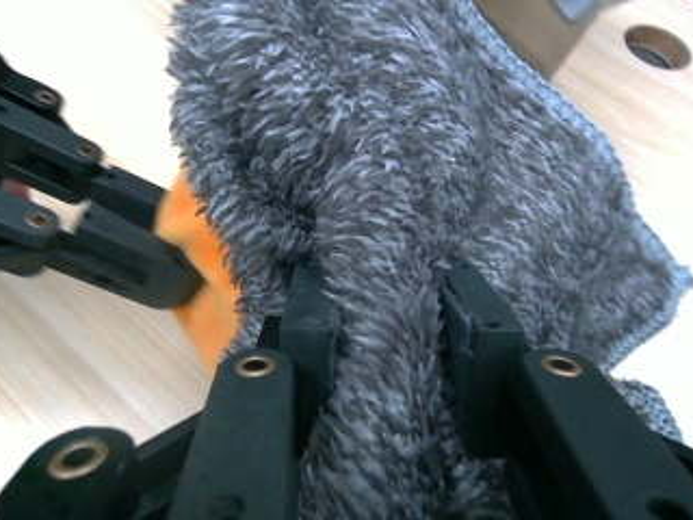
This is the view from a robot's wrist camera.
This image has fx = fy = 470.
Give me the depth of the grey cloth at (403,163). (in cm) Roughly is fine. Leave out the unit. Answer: 9
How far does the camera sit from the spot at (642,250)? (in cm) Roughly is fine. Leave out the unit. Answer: 12
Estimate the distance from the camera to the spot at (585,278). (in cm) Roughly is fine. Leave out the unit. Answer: 12
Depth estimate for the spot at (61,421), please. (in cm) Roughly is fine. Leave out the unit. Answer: 19
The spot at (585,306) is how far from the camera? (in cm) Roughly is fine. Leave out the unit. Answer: 12
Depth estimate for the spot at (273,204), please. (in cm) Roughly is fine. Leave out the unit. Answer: 9
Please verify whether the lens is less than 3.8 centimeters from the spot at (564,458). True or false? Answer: False
